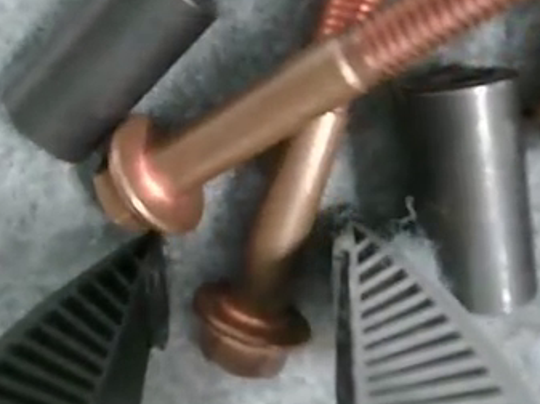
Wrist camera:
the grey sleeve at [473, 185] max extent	3.6 cm
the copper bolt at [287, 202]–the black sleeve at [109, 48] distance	3.5 cm
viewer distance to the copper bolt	11.0 cm
